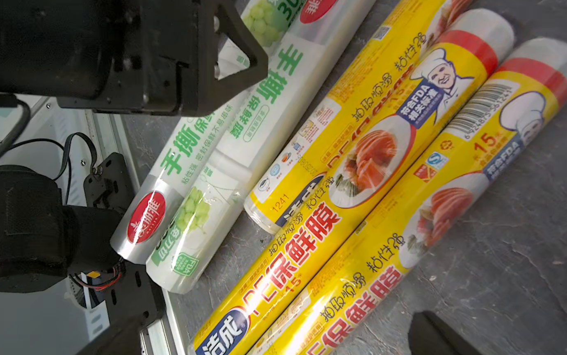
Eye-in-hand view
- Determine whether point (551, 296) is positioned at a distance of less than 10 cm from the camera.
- No
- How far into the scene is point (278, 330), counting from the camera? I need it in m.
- Close to 0.192 m.
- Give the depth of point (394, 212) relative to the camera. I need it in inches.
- Its depth is about 6.9 in.
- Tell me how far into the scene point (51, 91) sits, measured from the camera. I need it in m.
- Estimated at 0.107 m.
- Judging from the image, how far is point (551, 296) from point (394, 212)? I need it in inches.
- Roughly 4.0 in in a straight line.
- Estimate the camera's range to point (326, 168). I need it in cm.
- 21.1 cm, roughly.
